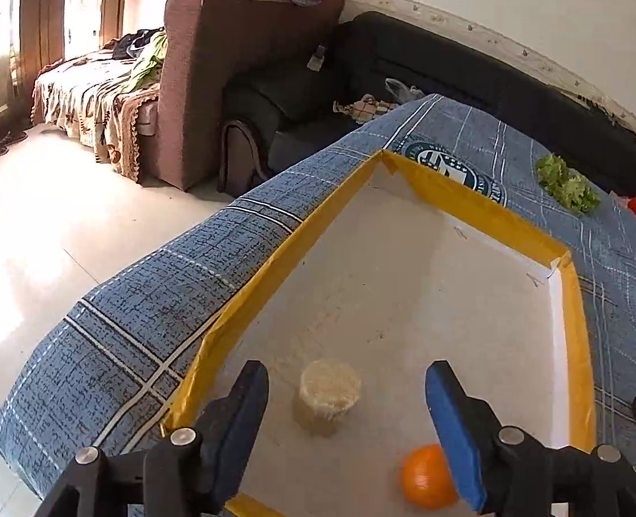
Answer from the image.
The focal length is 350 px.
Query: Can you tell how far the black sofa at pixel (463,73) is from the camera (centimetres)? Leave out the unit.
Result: 128.3
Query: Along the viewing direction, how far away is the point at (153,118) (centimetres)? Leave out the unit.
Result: 123.9
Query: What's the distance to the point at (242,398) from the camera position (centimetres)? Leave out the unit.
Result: 9.3
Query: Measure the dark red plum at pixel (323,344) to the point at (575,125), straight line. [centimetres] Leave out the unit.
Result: No dark red plum visible.
